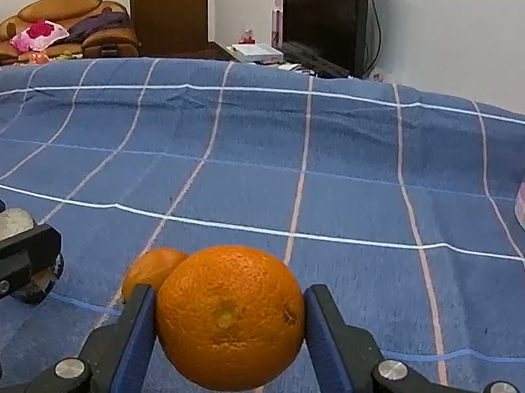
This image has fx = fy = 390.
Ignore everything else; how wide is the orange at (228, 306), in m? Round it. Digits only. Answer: 0.04
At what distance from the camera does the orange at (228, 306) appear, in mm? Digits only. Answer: 102
